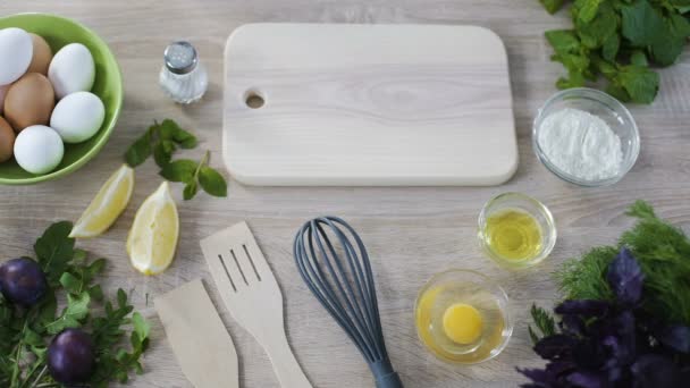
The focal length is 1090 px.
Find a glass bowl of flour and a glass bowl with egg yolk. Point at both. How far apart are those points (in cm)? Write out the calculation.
Glass bowl of flour: pixel (586, 137), depth ≈ 109.9 cm
Glass bowl with egg yolk: pixel (463, 317), depth ≈ 103.0 cm
Offset across the image ≈ 21.6 cm
Depth offset = 109.9 − 103.0 = 6.9 cm
Total distance = √(offset across the image² + depth offset²) = √(21.6² + 6.9²) = 22.7 cm
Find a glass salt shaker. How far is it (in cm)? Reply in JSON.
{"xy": [183, 74], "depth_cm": 107.2}
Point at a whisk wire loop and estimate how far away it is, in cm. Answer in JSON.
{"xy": [341, 291], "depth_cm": 102.7}
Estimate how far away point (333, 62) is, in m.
1.126
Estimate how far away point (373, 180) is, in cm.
108.3
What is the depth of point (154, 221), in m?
1.044
